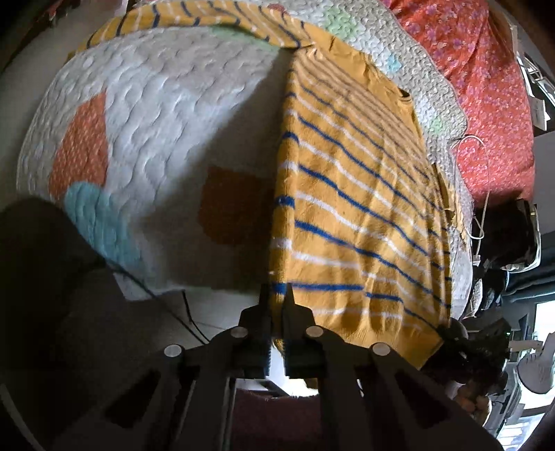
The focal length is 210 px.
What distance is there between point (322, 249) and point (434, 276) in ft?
0.697

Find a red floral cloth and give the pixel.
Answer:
[487,90]

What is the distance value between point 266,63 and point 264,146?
0.095m

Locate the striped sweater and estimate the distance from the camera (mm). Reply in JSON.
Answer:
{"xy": [354, 194], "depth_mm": 187}

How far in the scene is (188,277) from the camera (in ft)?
0.498

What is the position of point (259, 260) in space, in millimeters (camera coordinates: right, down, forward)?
(-14, 27, 161)

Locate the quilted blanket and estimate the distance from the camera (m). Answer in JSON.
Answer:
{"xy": [166, 114], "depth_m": 0.120}

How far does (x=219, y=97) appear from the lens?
133 millimetres

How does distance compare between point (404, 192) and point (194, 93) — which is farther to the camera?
point (404, 192)

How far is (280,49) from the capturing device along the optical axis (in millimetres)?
183

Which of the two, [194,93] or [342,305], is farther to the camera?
[342,305]

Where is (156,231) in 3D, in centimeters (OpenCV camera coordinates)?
(-8.6, 0.3, 13.4)

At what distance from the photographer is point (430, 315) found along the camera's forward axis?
22.0cm

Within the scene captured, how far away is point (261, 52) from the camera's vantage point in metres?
0.162

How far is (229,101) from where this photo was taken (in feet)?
0.446

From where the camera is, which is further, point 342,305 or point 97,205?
point 342,305

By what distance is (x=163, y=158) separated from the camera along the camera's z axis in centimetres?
12.4

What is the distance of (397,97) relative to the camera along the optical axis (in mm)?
346

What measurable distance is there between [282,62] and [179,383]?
0.822 ft

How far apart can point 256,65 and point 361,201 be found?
0.160m
